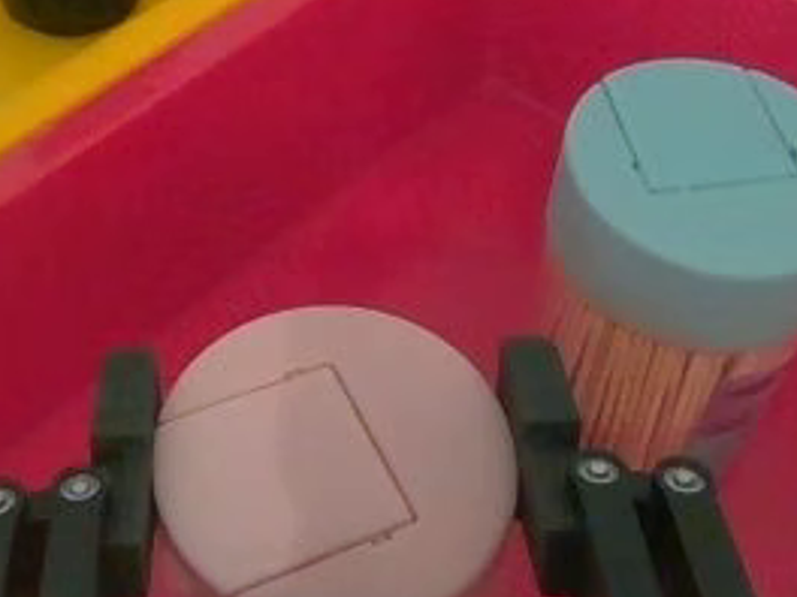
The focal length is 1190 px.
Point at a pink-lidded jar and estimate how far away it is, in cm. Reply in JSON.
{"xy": [291, 486], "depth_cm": 14.8}
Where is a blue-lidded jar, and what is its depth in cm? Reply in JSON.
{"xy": [704, 218], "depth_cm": 18.0}
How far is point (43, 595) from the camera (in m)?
0.126
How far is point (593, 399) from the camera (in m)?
0.207
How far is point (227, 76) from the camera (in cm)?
23.6
